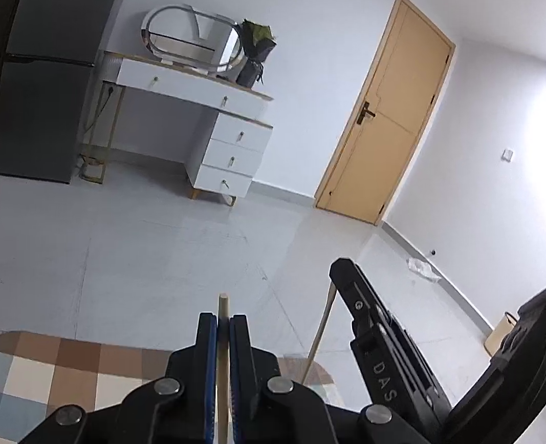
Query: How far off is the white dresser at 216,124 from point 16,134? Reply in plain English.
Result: In the real scene, point 16,134 and the white dresser at 216,124 are separated by 105.8 centimetres, point to point.
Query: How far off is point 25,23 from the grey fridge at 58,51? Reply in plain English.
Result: In the real scene, the grey fridge at 58,51 and point 25,23 are separated by 24.1 centimetres, point to point.
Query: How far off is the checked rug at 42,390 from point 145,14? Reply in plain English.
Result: In the real scene, point 145,14 and the checked rug at 42,390 are separated by 200.1 centimetres, point to point.
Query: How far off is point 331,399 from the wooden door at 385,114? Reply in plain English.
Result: In the real scene, the wooden door at 385,114 and point 331,399 are separated by 261.3 centimetres, point to point.
